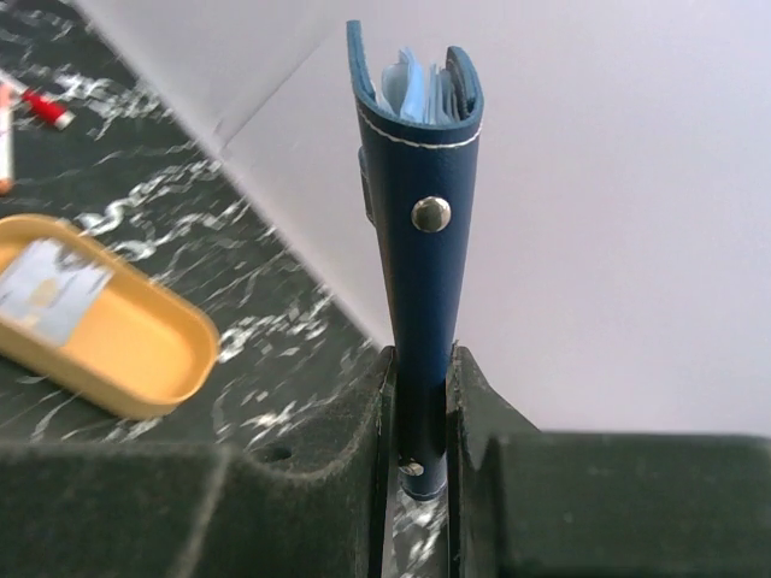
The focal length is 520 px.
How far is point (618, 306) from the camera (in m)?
0.62
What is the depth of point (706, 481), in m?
0.03
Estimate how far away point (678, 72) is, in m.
0.51
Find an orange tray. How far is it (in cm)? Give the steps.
Position in the image: (136, 358)
Edge pixels: (48, 374), (112, 253)
Span in the image = sqrt((112 - 48)^2 + (374 - 253)^2) = 137 px
Physical span: about 11.3 cm
Distance from the camera = focal length * physical span / span in the image = 520 * 11.3 / 137 = 42.9 cm
